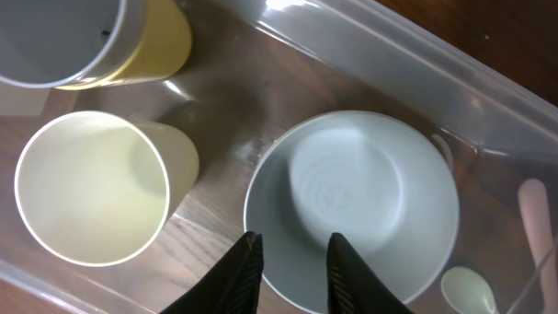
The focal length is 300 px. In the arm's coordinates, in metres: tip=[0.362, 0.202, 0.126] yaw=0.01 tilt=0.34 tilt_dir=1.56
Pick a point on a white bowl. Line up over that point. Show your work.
White bowl: pixel (352, 176)
Where the gripper would land: (291, 177)
Error right in the image: about 0.047 m
Error up in the image: about 0.001 m
Image right, in the arm's axes = (cos(yaw), sin(yaw)) = (cos(0.01), sin(0.01)) = (1.000, 0.010)
Image up, in the arm's axes = (-sin(yaw), cos(yaw)) = (-0.010, 1.000)
Move = error right * image right + error up * image up = 0.047 * (1.000, 0.010) + 0.001 * (-0.010, 1.000) = (0.047, 0.001) m
Goal = tip + move = (0.362, 0.202) + (0.047, 0.001) = (0.409, 0.203) m
Length of the move = sqrt(0.047^2 + 0.001^2) = 0.047 m
Lined up already (within 0.02 m)? 0.047 >= 0.02, so no
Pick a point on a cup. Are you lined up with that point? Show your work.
Cup: pixel (125, 162)
Where the gripper would land: (291, 177)
Error right in the image: about -0.127 m
Error up in the image: about 0.010 m
Image right, in the arm's axes = (cos(yaw), sin(yaw)) = (cos(0.01), sin(0.01)) = (1.000, 0.010)
Image up, in the arm's axes = (-sin(yaw), cos(yaw)) = (-0.010, 1.000)
Move = error right * image right + error up * image up = -0.127 * (1.000, 0.010) + 0.010 * (-0.010, 1.000) = (-0.127, 0.009) m
Goal = tip + move = (0.362, 0.202) + (-0.127, 0.009) = (0.235, 0.211) m
Length of the move = sqrt((-0.127)^2 + 0.009^2) = 0.127 m
Lined up (within 0.02 m)? 0.127 >= 0.02, so no
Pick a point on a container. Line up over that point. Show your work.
Container: pixel (305, 52)
Where the gripper would land: (291, 177)
Error right in the image: about 0.011 m
Error up in the image: about 0.093 m
Image right, in the arm's axes = (cos(yaw), sin(yaw)) = (cos(0.01), sin(0.01)) = (1.000, 0.010)
Image up, in the arm's axes = (-sin(yaw), cos(yaw)) = (-0.010, 1.000)
Move = error right * image right + error up * image up = 0.011 * (1.000, 0.010) + 0.093 * (-0.010, 1.000) = (0.010, 0.093) m
Goal = tip + move = (0.362, 0.202) + (0.010, 0.093) = (0.372, 0.295) m
Length of the move = sqrt(0.010^2 + 0.093^2) = 0.094 m
Lined up already (within 0.02 m)? 0.094 >= 0.02, so no
